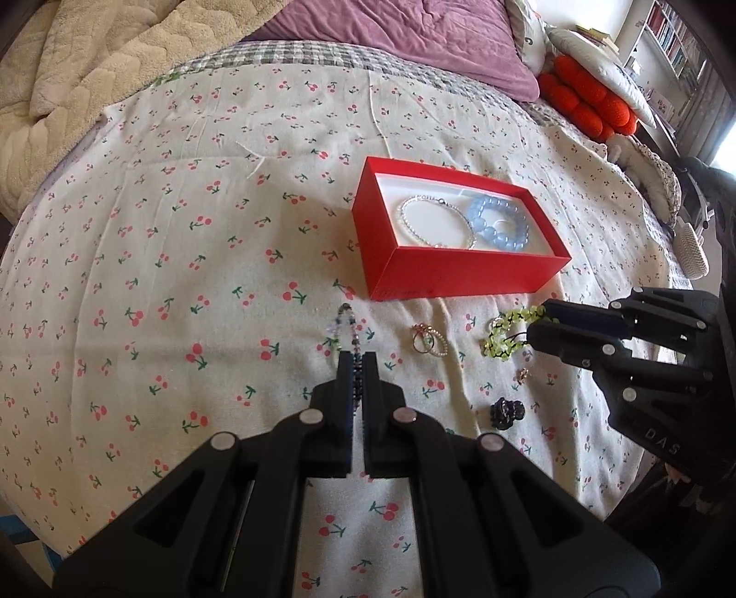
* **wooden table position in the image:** not visible
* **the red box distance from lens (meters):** 0.186
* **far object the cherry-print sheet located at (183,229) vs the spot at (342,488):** cherry-print sheet located at (183,229)
